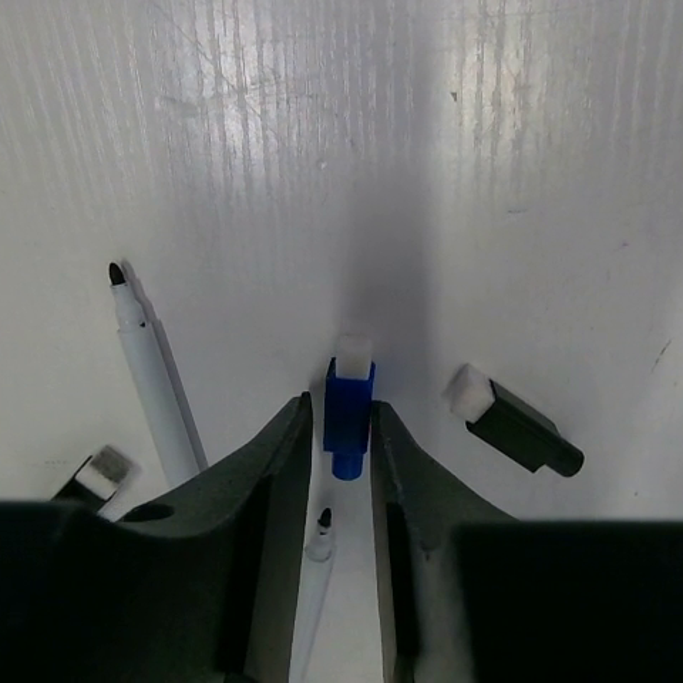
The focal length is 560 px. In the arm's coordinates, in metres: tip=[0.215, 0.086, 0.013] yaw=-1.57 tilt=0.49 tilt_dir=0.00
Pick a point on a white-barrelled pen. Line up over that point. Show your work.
White-barrelled pen: at (135, 333)
Where the gripper would land: (341, 411)
Gap right in the picture ≈ -0.055 m
Gap up in the picture ≈ 0.020 m
Picture right, in the arm's axes = (cos(yaw), sin(yaw)) = (cos(-1.57), sin(-1.57)) = (0.001, -1.000)
Picture up, in the arm's axes = (-sin(yaw), cos(yaw)) = (1.000, 0.001)
Move = gap right · picture right + gap up · picture up = -0.055 · (0.001, -1.000) + 0.020 · (1.000, 0.001) = (0.020, 0.055) m
Goal = tip + move = (0.215, 0.086) + (0.020, 0.055) = (0.235, 0.141) m
Length of the move = √(0.020² + 0.055²) = 0.059 m
Lined up already (within 0.02 m)? 0.059 ≥ 0.02, so no
